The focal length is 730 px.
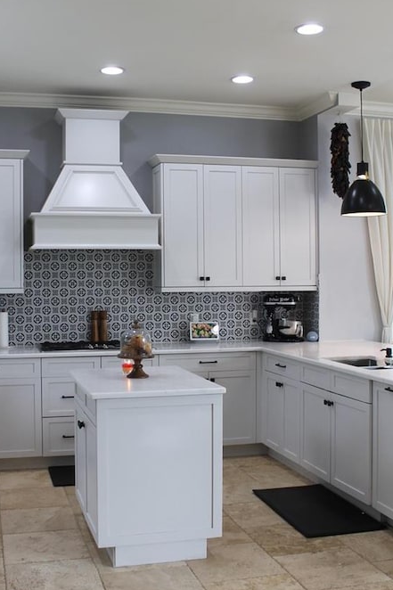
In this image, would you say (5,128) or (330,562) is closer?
(330,562)

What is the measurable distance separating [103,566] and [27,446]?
73.3 inches

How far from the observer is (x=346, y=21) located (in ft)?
13.5

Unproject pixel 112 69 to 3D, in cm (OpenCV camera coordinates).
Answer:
(-58, -155, 497)

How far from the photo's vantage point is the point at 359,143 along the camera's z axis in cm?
611

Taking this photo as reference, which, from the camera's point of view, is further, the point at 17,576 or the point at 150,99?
the point at 150,99

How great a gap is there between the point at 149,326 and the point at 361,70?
8.53 feet

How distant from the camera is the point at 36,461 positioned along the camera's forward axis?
5469 mm

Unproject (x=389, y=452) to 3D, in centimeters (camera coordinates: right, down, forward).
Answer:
(106, 87, 408)

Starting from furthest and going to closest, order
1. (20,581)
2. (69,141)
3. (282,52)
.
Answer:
(69,141) > (282,52) > (20,581)

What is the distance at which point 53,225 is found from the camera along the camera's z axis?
5416 millimetres

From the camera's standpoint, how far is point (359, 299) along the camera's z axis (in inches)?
243

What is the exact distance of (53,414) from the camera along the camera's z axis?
211 inches

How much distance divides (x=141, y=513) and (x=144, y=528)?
0.08 metres

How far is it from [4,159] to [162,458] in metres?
2.87

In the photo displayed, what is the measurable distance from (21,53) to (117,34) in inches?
28.9

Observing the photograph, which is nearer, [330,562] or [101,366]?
[330,562]

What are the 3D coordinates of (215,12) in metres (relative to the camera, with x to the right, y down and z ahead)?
(0.10, -1.53, 3.91)

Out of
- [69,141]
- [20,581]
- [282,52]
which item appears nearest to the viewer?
[20,581]

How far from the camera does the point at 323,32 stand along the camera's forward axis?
14.0 ft

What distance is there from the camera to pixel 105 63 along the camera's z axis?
190 inches

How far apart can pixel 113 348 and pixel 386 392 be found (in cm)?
226

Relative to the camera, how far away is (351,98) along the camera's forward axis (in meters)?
5.82
